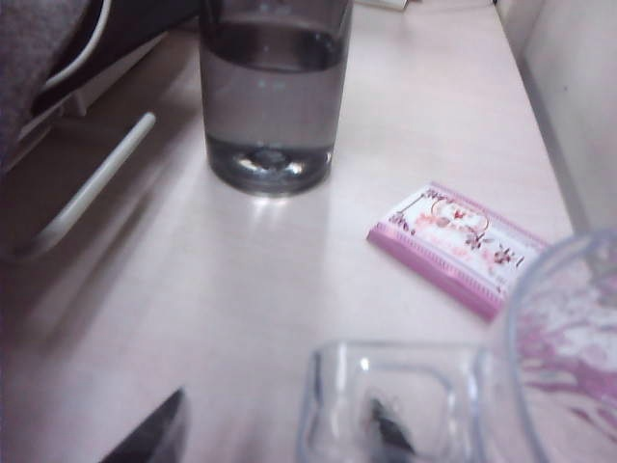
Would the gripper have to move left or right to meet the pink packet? right
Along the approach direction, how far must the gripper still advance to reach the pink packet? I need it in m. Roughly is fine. 0.12
